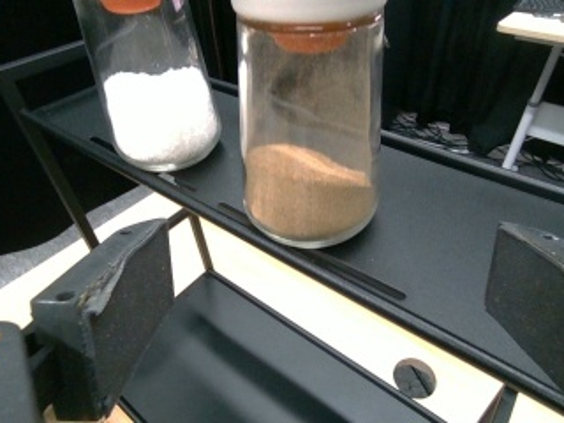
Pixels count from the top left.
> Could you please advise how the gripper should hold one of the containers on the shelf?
Gently and upright, since it's glass.
> Where along the depth axis is the brown jar seen at (311, 166), counting from the camera, in cm?
15.2
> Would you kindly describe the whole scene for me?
Two glass jars stand on the upper shelf of a black rack, one holding a white substance and the other a brown powder. The dark jaws of a gripper are visible at the left and right of the view. Behind the rack there are dark curtains, some cables on the floor and part of a white table.
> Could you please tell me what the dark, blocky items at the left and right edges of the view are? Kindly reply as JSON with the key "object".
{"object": "gripper jaws"}
> please estimate depth for the white jar seen at (159, 110)
Measure in cm.
20.7
> Of the point at (510, 73) and the point at (148, 184), which one is farther from the camera?
point at (510, 73)
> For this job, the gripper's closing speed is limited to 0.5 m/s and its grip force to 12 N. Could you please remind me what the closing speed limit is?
The closing speed limit is 0.5 m/s.
> Is it the point at (205, 180) or the point at (386, 362) that's closer to the camera?
point at (205, 180)
